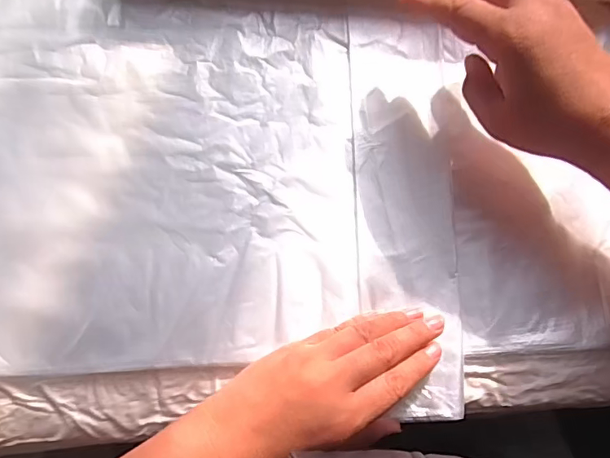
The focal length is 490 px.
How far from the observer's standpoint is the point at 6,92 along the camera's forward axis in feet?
1.121

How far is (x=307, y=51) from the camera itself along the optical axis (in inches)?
13.47

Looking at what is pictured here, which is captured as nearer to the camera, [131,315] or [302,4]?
[131,315]

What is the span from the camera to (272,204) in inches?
12.63

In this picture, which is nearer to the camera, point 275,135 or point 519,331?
point 519,331

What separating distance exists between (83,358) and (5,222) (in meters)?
0.099

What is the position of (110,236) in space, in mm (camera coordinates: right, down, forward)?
(-120, 7, 321)

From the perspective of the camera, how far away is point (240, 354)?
299 mm

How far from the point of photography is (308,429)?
0.798ft

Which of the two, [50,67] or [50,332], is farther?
[50,67]

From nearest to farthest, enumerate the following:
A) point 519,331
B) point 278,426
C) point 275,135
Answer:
point 278,426, point 519,331, point 275,135

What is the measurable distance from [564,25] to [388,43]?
0.383 feet

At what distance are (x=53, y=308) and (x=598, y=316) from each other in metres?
0.337

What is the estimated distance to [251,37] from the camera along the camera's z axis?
1.135 ft

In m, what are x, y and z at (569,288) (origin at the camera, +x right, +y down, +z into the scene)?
(0.170, 0.039, 0.300)

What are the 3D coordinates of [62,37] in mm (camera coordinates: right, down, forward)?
(-156, -123, 352)

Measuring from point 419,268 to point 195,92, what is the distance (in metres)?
0.185

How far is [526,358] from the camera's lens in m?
0.295

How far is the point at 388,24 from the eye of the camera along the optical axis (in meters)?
0.341

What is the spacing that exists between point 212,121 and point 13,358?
189mm

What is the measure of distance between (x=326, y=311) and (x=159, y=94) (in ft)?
0.584

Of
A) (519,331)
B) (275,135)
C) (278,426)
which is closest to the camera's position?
(278,426)

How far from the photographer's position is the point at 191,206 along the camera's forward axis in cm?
32.4
